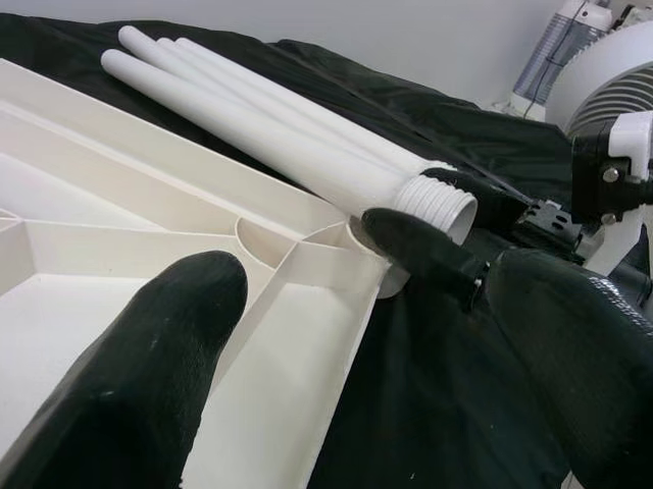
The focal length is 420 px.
I need to know: is the spot at pixel (449,157) over 40 cm from the camera? Yes or no?
Yes
I want to know how far the round leg socket at pixel (362,245) is from the camera. Measure in centimeters.
24.4 cm
please estimate depth for the fan at pixel (612,83)
Measure in centimeters.
53.5 cm
What's the distance to the spot at pixel (526,214) from the camera position? Measure in centimeters.
23.2 cm
What's the extra depth of the spot at pixel (441,125) beyond the spot at pixel (377,446)? Measure in centimeters.
35.8 cm
I want the one farther from the camera, the spot at pixel (46,162) or the spot at pixel (272,274).
The spot at pixel (46,162)
